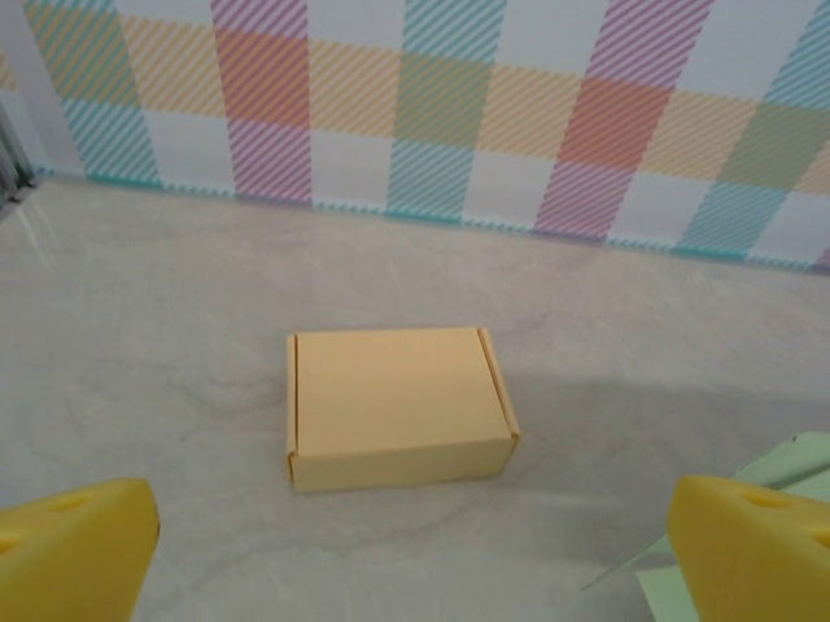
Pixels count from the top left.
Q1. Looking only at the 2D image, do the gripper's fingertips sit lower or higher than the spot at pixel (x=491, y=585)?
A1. Higher.

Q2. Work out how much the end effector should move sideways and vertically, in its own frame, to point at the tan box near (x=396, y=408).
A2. 0.3 inches left and 5.4 inches down.

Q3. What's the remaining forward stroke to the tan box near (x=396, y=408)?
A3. Approximately 8.4 inches.

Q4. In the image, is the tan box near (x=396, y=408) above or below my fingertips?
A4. Above.

